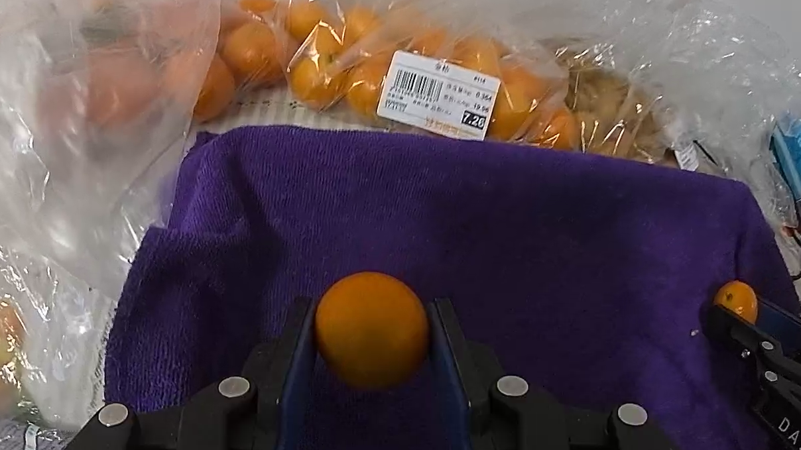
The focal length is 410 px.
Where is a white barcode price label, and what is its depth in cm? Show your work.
Position in the image: (440, 97)
Edge pixels: (382, 79), (492, 112)
Span in the image = √((492 − 382)² + (112 − 79)²) = 115 px
Actual span ≈ 5.8 cm
Depth = focal length × actual span ÷ span in the image = 410 × 5.8 ÷ 115 = 20.7 cm
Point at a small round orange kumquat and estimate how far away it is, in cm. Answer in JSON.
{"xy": [372, 327], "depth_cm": 10.1}
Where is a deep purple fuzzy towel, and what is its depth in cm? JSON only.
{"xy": [509, 221], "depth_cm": 17.5}
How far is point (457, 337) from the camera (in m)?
0.093
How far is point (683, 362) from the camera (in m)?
0.147
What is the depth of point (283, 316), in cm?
14.1
